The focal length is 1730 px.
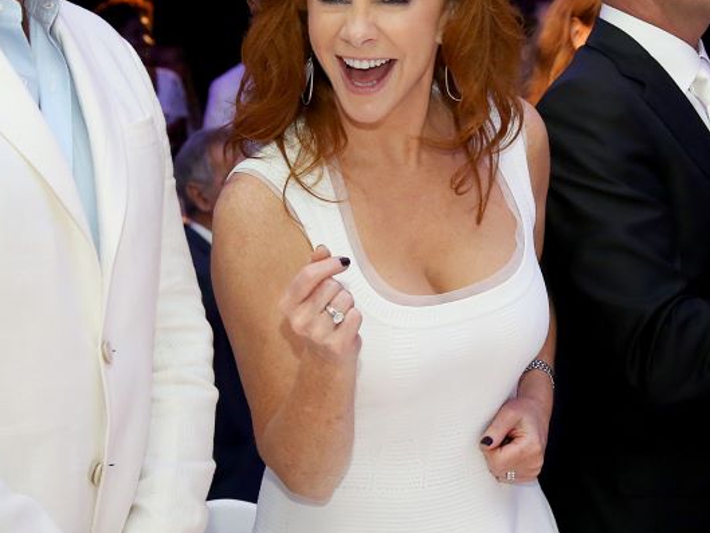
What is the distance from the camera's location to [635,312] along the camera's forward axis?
2535 mm

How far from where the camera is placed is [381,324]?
236 centimetres

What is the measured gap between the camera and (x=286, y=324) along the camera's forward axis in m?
2.33

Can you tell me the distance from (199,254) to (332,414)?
5.93 feet

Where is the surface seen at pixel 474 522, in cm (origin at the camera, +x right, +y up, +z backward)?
(17, -36, -244)

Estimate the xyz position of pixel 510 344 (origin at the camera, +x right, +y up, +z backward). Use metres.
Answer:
(0.22, -0.11, -2.43)

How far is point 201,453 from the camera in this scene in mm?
2212

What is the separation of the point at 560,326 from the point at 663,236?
0.24 m

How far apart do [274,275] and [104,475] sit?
0.47 metres

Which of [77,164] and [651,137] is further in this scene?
[651,137]

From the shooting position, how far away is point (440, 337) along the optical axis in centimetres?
238

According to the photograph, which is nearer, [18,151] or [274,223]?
[18,151]

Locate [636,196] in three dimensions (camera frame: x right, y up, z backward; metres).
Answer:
(0.42, 0.10, -2.58)

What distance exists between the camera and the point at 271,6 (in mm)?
2465

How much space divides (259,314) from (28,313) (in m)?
0.52

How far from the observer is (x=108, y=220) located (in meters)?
2.03

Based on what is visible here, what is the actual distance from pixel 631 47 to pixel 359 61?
21.5 inches

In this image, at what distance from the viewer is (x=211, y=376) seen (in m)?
2.28

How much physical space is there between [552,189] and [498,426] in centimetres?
44

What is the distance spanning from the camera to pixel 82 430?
198 cm
